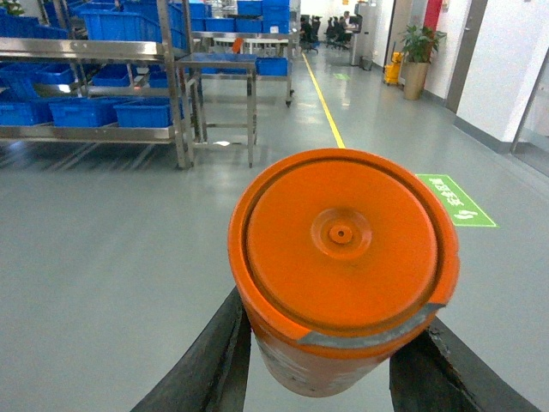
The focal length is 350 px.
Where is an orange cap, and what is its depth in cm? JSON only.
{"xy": [344, 244], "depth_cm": 6.6}
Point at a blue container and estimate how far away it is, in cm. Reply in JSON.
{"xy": [69, 115], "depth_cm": 223.8}
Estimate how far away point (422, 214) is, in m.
0.070
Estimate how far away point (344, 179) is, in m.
0.070
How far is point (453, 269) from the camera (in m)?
0.067
